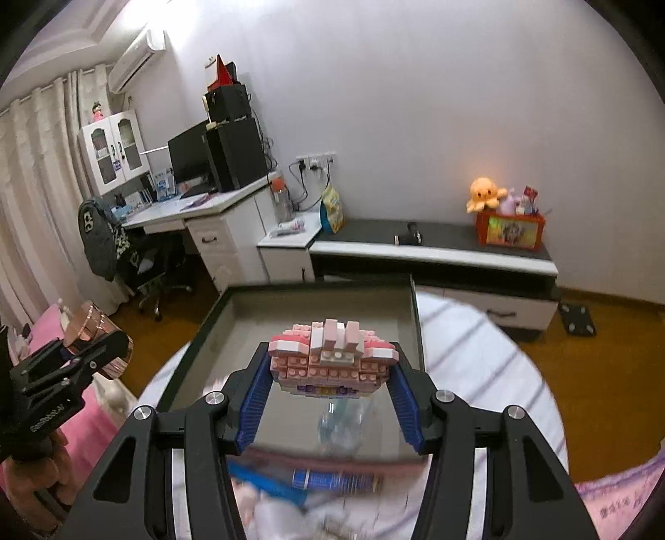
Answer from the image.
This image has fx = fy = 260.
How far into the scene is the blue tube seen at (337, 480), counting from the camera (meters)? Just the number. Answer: 0.180
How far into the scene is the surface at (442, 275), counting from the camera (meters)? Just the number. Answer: 1.025
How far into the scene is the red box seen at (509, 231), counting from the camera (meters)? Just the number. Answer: 0.905
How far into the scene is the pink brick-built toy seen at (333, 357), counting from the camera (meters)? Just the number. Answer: 0.090
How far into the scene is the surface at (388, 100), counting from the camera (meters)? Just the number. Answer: 0.960
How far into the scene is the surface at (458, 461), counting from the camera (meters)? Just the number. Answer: 0.045
